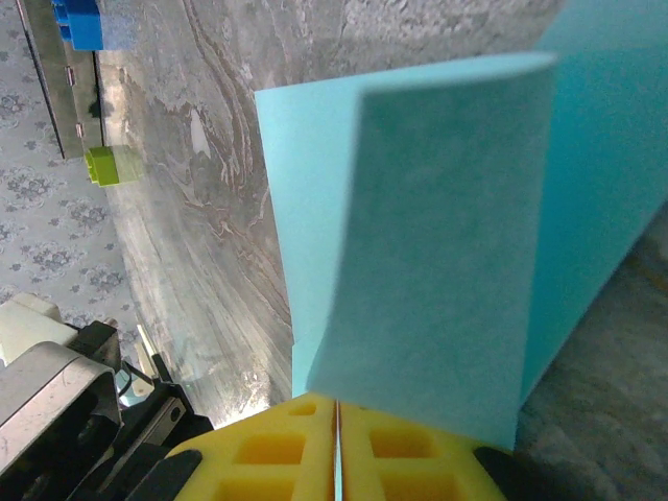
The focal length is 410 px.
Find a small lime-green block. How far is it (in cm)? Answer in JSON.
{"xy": [100, 162], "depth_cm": 40.9}
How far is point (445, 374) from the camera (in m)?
0.066
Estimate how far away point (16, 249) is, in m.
0.594
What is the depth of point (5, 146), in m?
0.555
